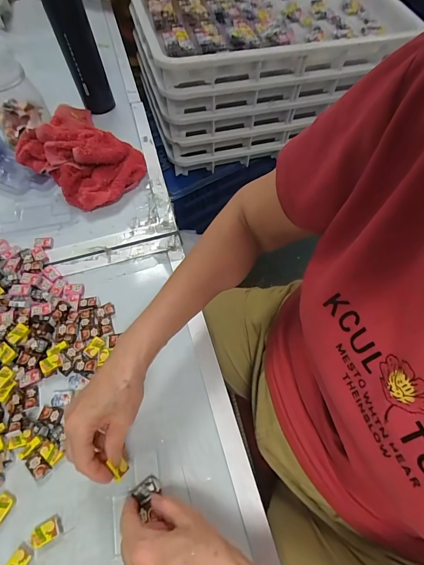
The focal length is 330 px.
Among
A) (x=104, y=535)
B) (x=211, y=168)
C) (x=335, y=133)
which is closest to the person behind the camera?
(x=335, y=133)

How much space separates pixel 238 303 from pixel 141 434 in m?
0.248

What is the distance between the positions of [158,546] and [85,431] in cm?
11.4

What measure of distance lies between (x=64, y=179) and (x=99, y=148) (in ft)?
0.245

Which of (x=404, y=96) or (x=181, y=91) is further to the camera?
(x=181, y=91)

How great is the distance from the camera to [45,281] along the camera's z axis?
0.485 m

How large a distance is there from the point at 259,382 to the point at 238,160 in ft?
2.096

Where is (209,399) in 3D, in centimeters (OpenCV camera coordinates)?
(-0.3, 14.7, 42.5)

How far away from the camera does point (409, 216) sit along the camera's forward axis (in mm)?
206

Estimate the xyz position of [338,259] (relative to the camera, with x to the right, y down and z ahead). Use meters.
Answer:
(0.101, -0.019, 0.263)

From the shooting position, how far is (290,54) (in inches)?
26.45

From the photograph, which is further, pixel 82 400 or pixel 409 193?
pixel 82 400

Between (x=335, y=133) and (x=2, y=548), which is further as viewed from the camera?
(x=2, y=548)

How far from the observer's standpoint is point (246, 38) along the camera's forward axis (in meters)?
0.675

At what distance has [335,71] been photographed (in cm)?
72.8

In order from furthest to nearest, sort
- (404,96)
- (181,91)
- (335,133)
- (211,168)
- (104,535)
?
(211,168) > (181,91) > (104,535) > (335,133) > (404,96)

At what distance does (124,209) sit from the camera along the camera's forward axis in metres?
0.557

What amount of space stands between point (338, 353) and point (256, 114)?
0.683 m

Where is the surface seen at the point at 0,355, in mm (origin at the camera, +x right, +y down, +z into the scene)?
(-264, 90, 424)

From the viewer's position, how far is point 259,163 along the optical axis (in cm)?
94.9

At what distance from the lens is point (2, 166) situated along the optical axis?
23.35 inches

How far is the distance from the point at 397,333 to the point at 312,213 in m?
0.119

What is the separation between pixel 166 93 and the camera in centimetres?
67.1
